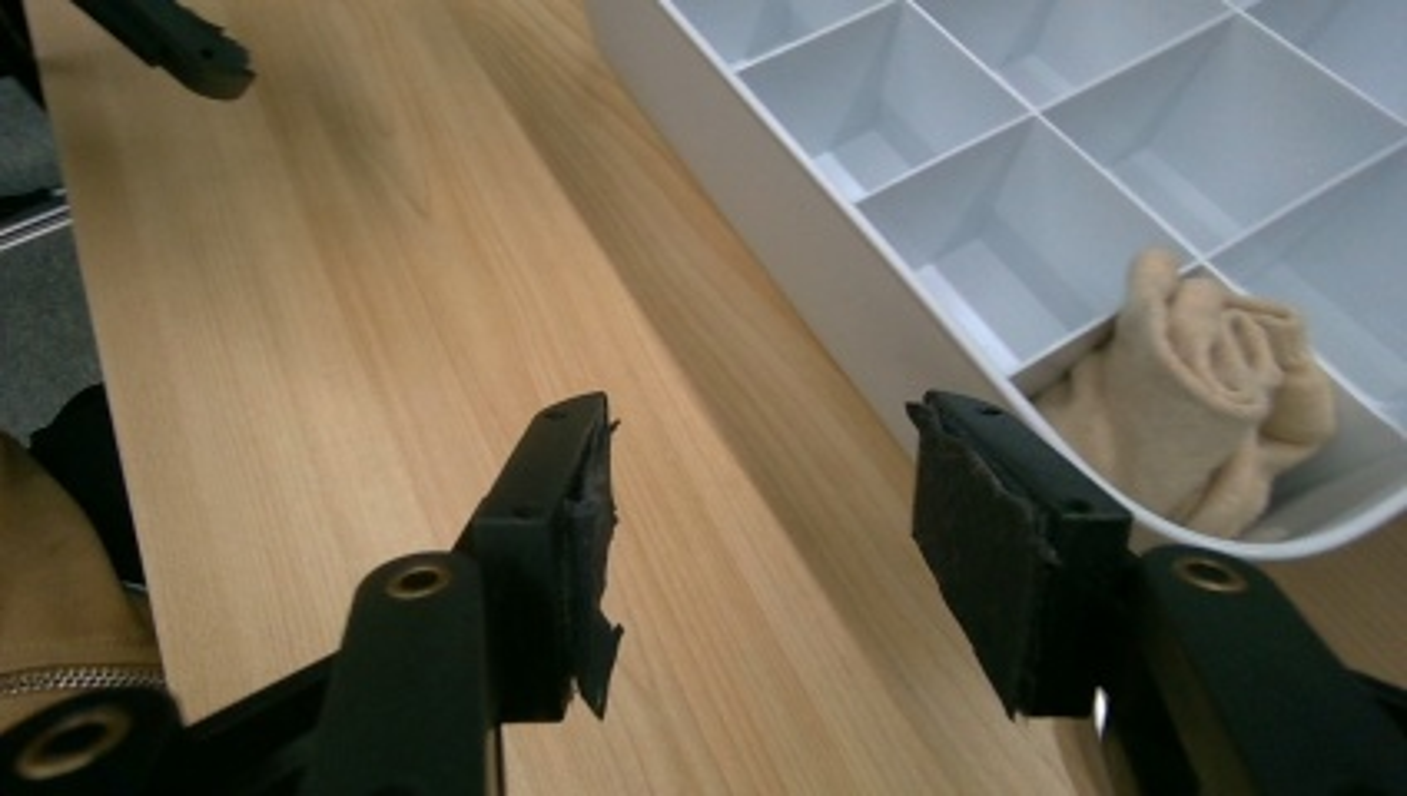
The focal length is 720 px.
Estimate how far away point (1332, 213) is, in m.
0.22
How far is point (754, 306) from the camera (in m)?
0.25
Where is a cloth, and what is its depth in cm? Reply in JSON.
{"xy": [1199, 396], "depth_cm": 15.1}
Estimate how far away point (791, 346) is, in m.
0.24
